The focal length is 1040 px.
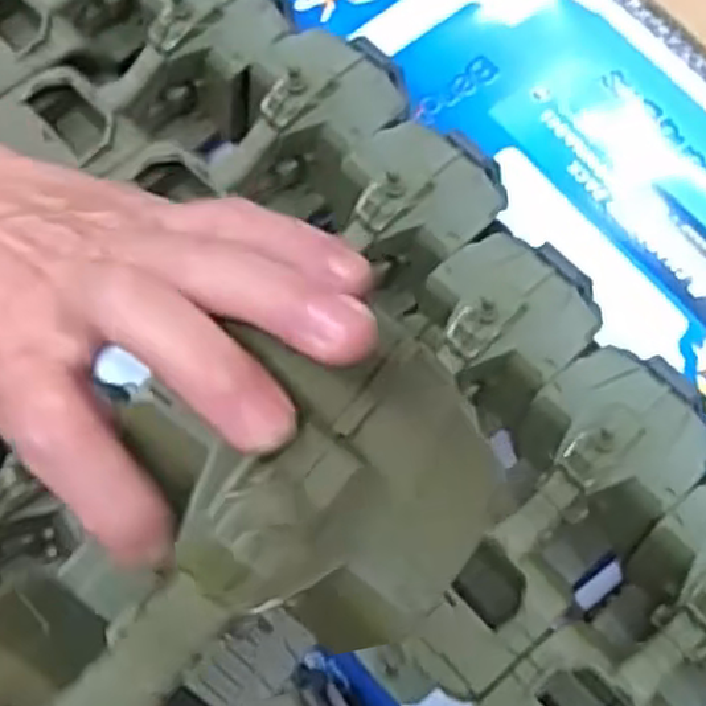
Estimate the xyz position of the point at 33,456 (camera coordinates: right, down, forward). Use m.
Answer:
(-0.066, 0.022, 0.220)

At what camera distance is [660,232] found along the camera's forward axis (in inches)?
22.81

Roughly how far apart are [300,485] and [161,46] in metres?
0.411

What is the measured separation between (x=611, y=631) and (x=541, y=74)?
1.082 ft

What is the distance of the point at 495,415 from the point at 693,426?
9.4 cm

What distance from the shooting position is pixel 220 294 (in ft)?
0.732

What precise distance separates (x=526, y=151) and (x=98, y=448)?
44.1 centimetres

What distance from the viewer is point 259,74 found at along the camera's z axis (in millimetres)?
562

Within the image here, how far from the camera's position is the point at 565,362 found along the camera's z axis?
0.483m

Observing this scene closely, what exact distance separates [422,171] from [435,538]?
0.324 metres

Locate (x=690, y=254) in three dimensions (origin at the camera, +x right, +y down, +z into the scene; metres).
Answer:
(0.188, -0.055, 0.572)

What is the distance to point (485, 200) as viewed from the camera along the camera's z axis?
52.3cm

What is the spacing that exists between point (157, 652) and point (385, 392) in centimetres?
7.4

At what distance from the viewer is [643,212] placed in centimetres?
58.5

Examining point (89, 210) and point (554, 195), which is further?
point (554, 195)

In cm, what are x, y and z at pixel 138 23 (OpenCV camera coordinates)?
(-12.7, -19.5, 63.6)

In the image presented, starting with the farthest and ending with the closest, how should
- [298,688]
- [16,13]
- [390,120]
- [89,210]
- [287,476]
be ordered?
[16,13] > [390,120] > [298,688] > [89,210] > [287,476]

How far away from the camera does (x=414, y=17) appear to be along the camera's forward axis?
25.54 inches

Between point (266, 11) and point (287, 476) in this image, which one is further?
point (266, 11)

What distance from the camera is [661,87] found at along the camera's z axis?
0.615 metres

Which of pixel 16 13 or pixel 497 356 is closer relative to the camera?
pixel 497 356

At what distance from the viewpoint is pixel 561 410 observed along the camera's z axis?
47.4 centimetres

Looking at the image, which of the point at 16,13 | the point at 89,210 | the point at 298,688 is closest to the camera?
the point at 89,210
